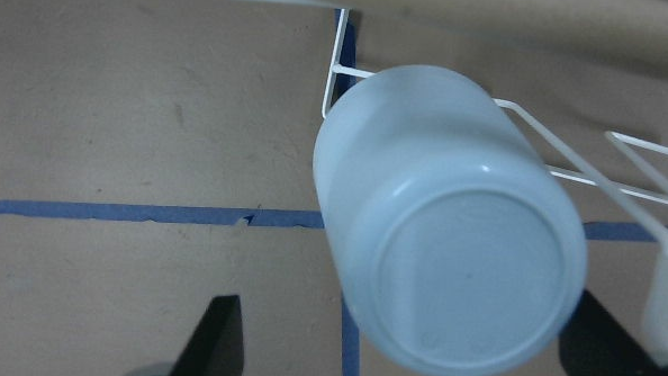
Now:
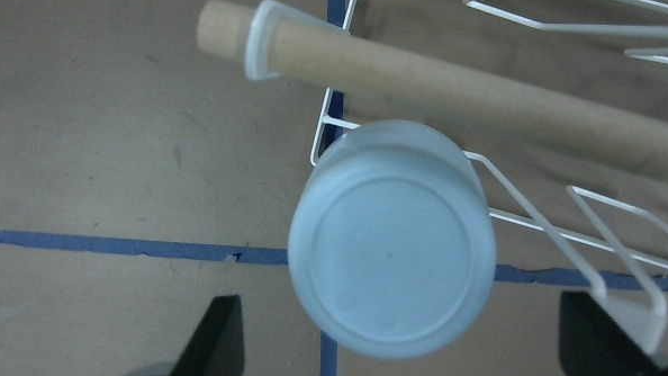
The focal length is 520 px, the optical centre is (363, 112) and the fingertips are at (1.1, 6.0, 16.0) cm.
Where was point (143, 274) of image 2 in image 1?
[152, 240]
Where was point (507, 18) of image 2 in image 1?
out of view
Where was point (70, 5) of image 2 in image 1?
out of view
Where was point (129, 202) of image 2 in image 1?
[132, 165]
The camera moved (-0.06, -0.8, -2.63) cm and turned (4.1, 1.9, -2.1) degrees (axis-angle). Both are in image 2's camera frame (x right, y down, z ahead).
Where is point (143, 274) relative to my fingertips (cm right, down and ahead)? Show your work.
In image 1: (152, 240)
Lens distortion: small
With the camera's turn undone = (152, 240) rotated by (-4.1, -1.9, 2.1) degrees = (122, 274)
Disparity in x = 122 - 143 = -21 px
Pixels from centre = 122 - 363 = -241 px
Depth = (focal length × move right - pixels from centre × move ahead) / disparity = (520 × (-0.06) - (-241) × (-2.63)) / (-21) = (-31.2 - 633.83) / (-21) = -665.03 / (-21) = 31.7 cm
Right of the camera = (x - centre x) × depth / focal length = (143 - 363) × 31.7 / 520 = -13.4 cm
Down from the camera = (y - centre y) × depth / focal length = (274 - 112) × 31.7 / 520 = 9.9 cm
From the fingertips = (right, down, depth) - fingertips = (-13.4, 9.9, 31.7) - (1.1, 6.0, 16.0) = (-14.5, 3.9, 15.7) cm
Between the fingers? no
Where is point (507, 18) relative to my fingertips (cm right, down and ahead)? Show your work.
In image 1: out of view, so can't triangulate
Estimated depth ≈ 28.2 cm
Right of the camera = (x - centre x) × depth / focal length = (507 - 363) × 28.2 / 520 = 7.8 cm
Down from the camera = (y - centre y) × depth / focal length = (18 - 112) × 28.2 / 520 = -5.1 cm
From the fingertips = (right, down, depth) - fingertips = (7.8, -5.1, 28.2) - (1.1, 6.0, 16.0) = (6.7, -11.1, 12.2) cm
Between the fingers? no
